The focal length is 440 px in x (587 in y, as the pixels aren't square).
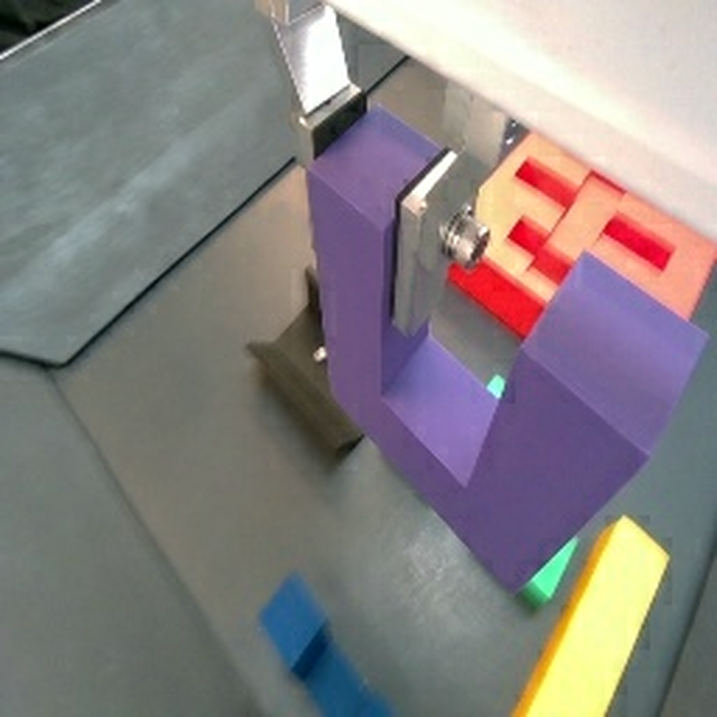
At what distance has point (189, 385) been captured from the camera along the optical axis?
0.444 m

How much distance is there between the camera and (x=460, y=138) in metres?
0.105

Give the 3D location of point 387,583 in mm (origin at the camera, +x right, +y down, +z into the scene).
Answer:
(31, 140, 361)

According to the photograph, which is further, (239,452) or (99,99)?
(99,99)

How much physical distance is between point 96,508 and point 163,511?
0.176ft

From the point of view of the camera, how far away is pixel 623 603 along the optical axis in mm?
317

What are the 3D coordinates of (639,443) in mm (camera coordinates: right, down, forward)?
(59, 13, 88)

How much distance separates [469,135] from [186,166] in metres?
0.482

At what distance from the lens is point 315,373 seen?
0.440m

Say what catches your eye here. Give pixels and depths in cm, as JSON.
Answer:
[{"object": "fixture", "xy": [309, 379], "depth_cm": 43.6}]

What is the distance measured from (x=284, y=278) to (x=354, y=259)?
1.241ft

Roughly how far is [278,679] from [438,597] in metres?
0.135

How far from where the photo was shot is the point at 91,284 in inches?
18.28

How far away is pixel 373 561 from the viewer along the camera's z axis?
14.52 inches

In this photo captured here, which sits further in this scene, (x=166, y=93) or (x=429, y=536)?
(x=166, y=93)

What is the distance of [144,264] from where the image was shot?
1.609 feet

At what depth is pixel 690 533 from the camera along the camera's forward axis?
0.371m

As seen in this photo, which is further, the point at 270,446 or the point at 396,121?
the point at 270,446
